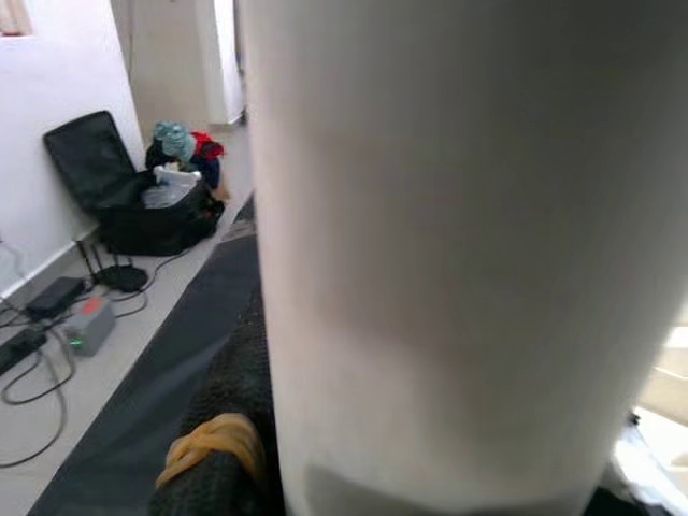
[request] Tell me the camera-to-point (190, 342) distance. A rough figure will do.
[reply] 0.35 m from the camera.
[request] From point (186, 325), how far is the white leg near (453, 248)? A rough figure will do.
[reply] It's about 0.35 m.
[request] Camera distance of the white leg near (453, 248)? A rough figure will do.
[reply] Roughly 0.05 m.
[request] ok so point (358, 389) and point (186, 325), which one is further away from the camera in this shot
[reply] That's point (186, 325).
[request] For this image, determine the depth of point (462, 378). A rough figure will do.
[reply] Approximately 0.06 m.
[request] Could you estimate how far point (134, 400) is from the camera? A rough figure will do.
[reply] That's 0.30 m.
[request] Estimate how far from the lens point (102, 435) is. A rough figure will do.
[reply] I'd estimate 0.27 m.
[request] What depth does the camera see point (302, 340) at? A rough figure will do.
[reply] That's 0.06 m.
